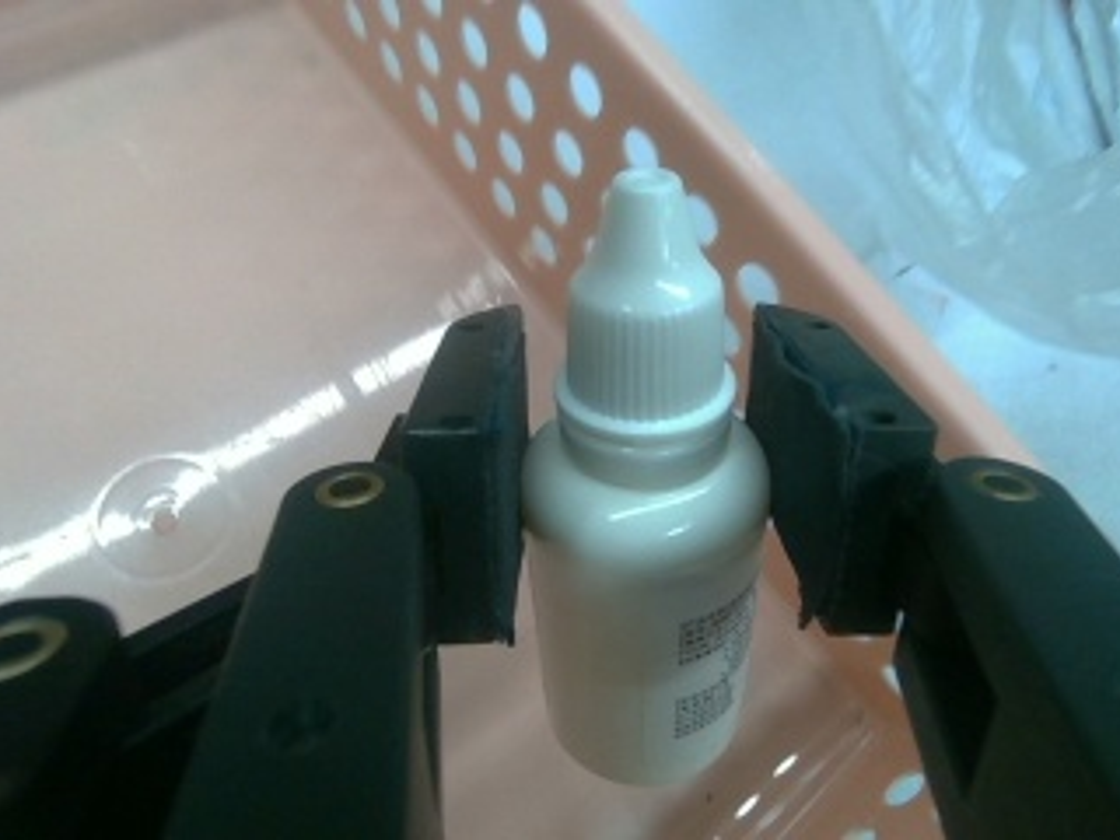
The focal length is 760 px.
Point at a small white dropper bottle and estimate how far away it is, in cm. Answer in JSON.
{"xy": [645, 540], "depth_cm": 8.8}
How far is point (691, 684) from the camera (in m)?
0.097
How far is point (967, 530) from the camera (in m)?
0.069
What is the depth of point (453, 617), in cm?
8.2
